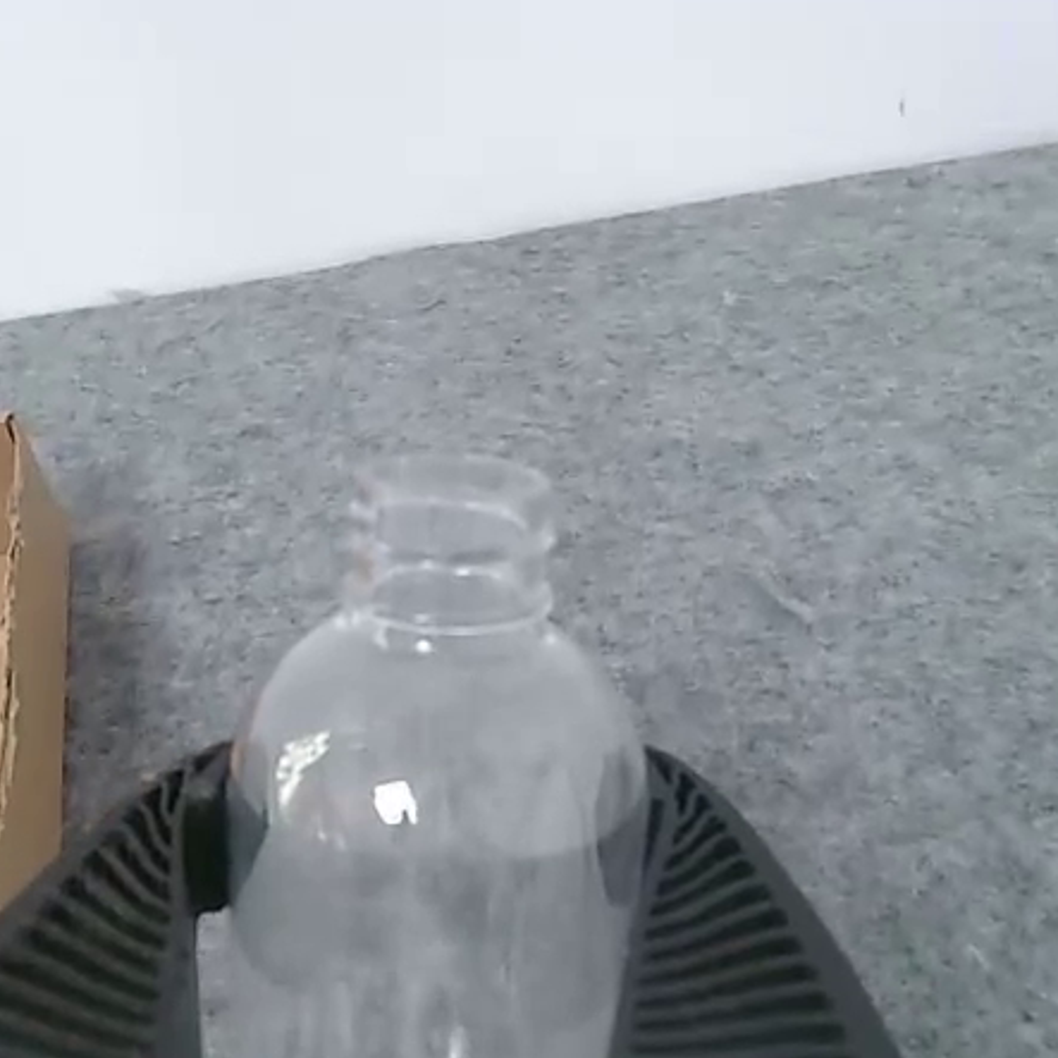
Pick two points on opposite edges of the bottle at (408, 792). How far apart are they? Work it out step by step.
Real size ≈ 4.4 cm
Endpoints: (230, 792), (643, 792)
Size in the image = 643 − 230 = 413 px
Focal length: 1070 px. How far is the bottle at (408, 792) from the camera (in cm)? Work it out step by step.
Depth = focal length × real size ÷ size in the image = 1070 × 4.4 ÷ 413 = 11.4 cm
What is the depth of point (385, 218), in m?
0.453
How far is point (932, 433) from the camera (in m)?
0.367
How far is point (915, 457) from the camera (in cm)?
36.1
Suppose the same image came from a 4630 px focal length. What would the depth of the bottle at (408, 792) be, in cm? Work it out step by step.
Depth = focal length × real size ÷ size in the image = 4630 × 4.4 ÷ 413 = 49.3 cm
